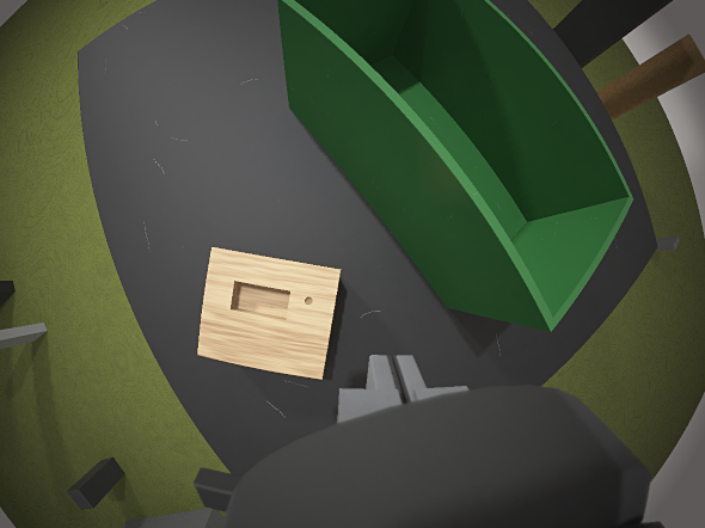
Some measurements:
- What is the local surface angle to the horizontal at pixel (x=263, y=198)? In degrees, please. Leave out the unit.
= 0
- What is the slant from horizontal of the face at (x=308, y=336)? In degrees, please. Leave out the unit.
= 0
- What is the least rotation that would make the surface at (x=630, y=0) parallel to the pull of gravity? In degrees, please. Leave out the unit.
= 0
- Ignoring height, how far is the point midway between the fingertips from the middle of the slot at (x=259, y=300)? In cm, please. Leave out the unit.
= 7
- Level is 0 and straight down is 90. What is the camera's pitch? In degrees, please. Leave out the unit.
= 82
